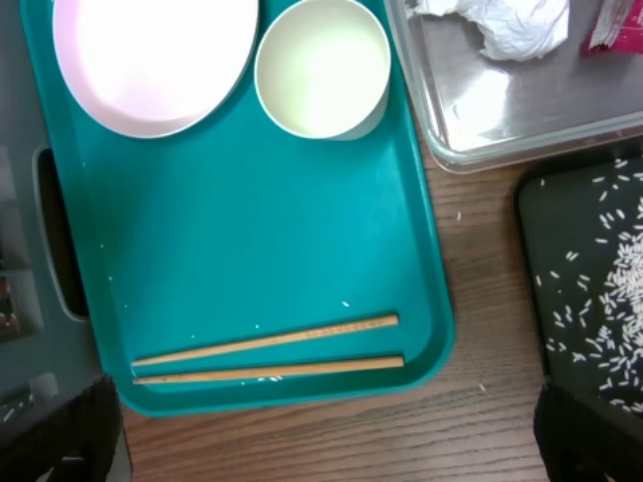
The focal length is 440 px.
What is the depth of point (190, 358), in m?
0.372
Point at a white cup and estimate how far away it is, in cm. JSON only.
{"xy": [324, 55], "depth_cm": 24.0}
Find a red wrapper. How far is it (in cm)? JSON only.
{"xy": [626, 31], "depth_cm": 22.9}
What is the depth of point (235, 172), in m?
0.348
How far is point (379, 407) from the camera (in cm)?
33.6
